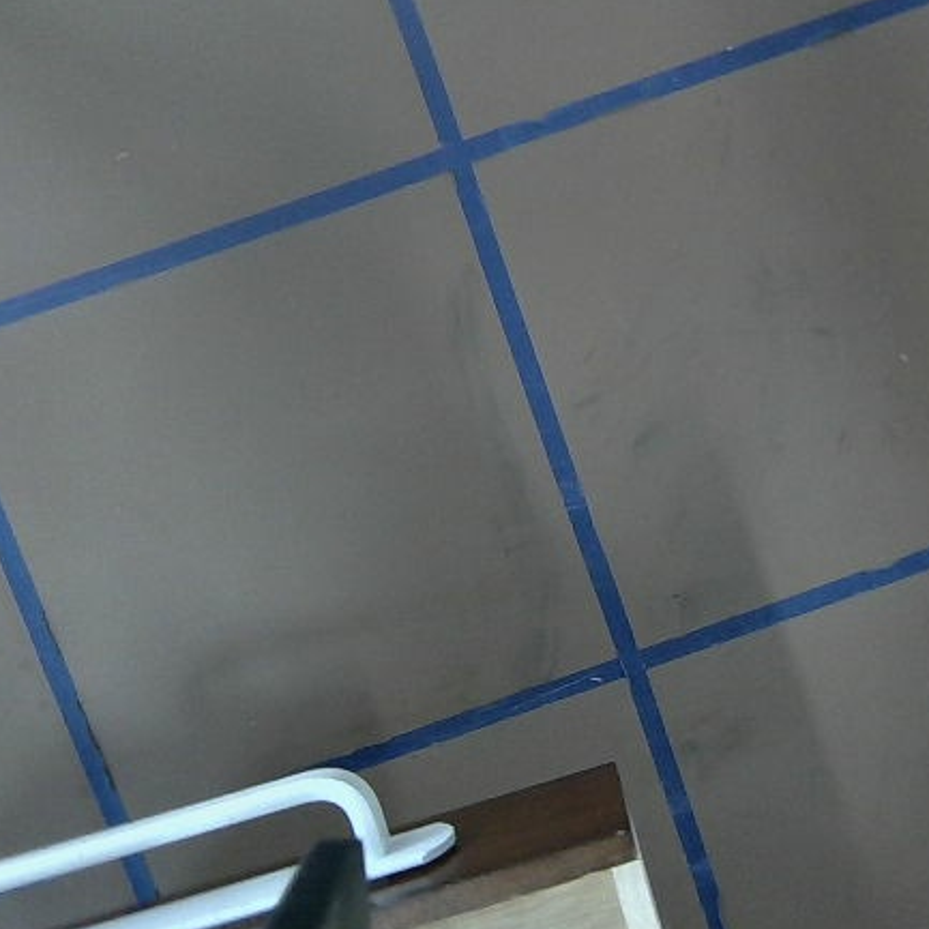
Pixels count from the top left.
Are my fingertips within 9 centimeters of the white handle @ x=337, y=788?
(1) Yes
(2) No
2
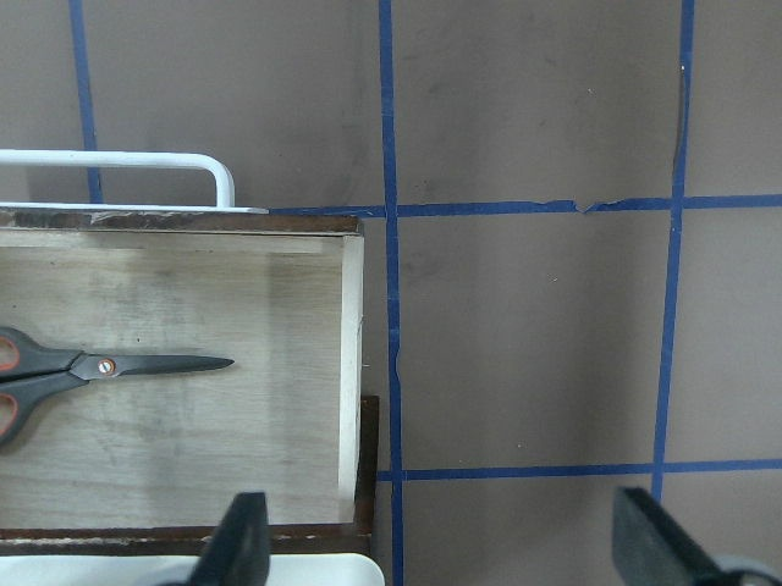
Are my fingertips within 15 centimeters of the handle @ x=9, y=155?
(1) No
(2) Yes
1
